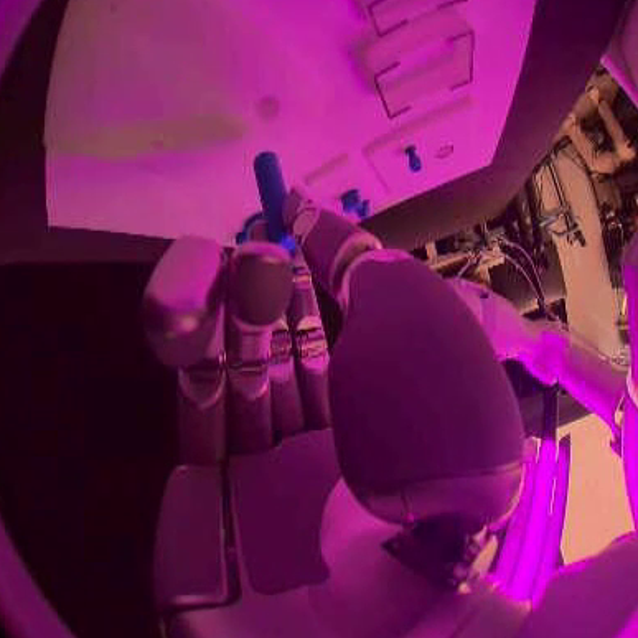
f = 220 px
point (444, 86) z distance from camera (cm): 10.2
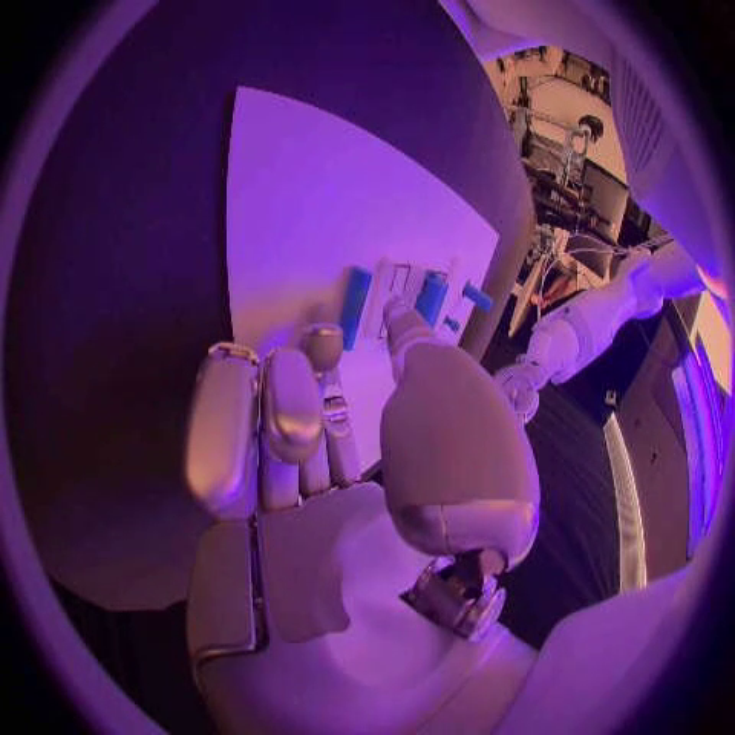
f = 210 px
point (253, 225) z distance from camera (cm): 8.6
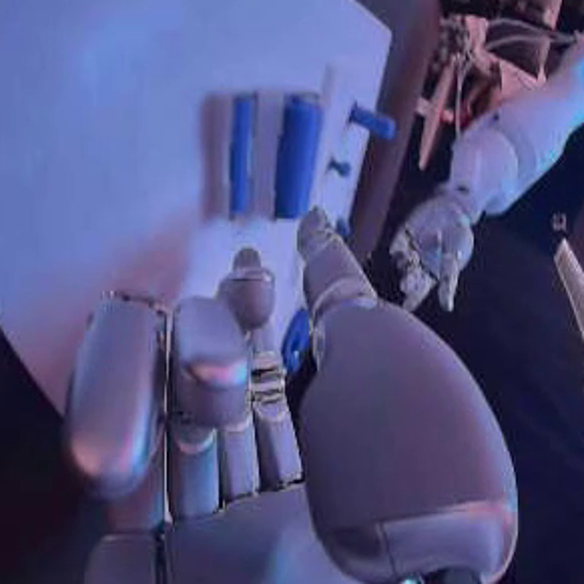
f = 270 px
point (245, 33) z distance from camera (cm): 11.8
